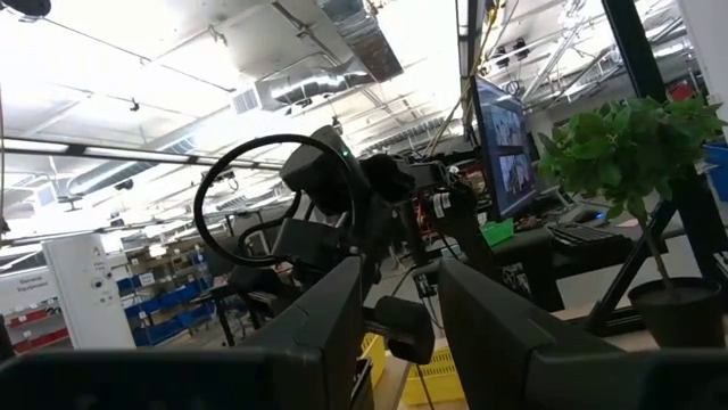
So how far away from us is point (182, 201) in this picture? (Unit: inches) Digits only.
207.8
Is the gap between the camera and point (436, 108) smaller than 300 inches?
Yep.
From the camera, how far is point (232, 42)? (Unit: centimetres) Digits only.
327.2
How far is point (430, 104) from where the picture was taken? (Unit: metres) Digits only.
5.167
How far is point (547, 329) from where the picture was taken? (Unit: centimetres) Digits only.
6.4
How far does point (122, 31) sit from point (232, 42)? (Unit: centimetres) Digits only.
83.9
